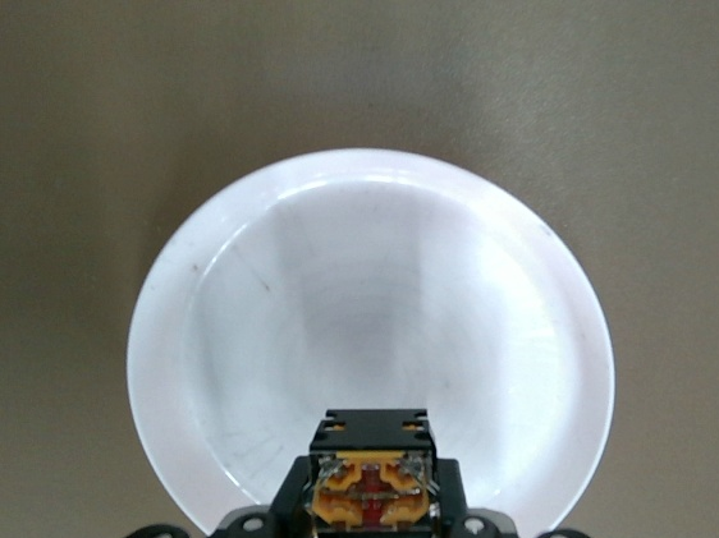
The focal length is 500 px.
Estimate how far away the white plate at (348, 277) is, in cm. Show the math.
Actual span ~ 18.0 cm
Edge pixels: (130, 337), (610, 348)
Apparent span = sqrt((610 - 130)**2 + (348 - 337)**2) = 480 px
Depth = focal length * actual span / apparent span = 500 * 18.0 / 480 = 18.8 cm
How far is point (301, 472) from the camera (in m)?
0.15
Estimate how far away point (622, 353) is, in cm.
20.1
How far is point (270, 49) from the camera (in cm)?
17.3
